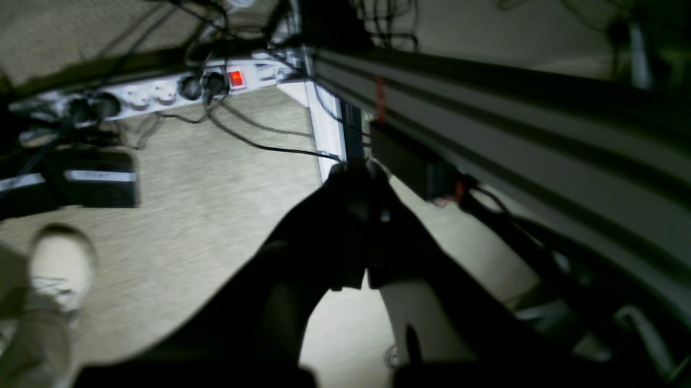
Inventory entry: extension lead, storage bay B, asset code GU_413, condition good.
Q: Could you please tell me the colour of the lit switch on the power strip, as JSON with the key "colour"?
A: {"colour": "red"}
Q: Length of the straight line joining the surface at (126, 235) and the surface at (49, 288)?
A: 15.7 cm.
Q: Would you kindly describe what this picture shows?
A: A dim, slightly blurry view past a dark gripper shows a pale floor with a power strip, tangled cables, dark equipment and someone's foot.
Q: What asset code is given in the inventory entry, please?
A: GU_413
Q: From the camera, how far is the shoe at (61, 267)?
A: 57.7 cm.
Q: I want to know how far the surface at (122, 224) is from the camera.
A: 62.6 cm.
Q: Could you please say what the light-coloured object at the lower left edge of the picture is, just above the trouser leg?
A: It is a shoe on someone's foot.
